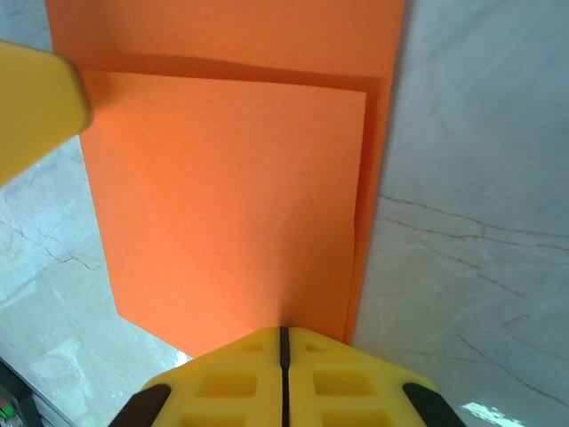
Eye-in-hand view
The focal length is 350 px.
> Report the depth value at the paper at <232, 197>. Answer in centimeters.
The depth is 8.3 cm.
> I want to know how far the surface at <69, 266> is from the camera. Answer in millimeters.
The surface at <69, 266> sits about 148 mm away.
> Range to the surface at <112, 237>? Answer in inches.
About 4.7 in.
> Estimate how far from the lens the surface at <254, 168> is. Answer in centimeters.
7.6 cm or so.
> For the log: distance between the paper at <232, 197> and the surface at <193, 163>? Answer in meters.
Just about 0.013 m.
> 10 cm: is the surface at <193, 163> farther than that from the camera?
no
